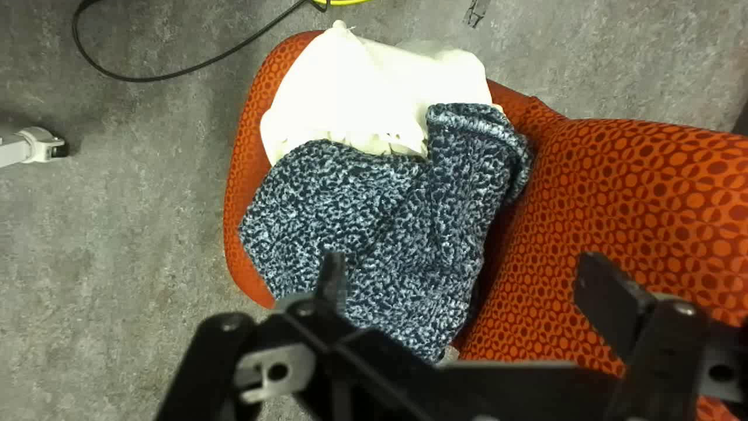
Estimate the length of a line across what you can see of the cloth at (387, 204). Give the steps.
Real size ≈ 31.3 cm
Edge pixels: (283, 157), (482, 247)
Size in the image = √((482 - 283)² + (247 - 157)²) = 218 px
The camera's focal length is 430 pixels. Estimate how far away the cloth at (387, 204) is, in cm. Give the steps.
Depth = focal length × real size / size in the image = 430 × 31.3 / 218 = 61.7 cm
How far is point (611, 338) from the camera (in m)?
0.14
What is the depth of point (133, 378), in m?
1.44
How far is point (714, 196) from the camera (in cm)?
35.5
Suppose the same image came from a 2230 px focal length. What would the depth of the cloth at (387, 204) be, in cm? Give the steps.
Depth = focal length × real size / size in the image = 2230 × 31.3 / 218 = 320.2 cm
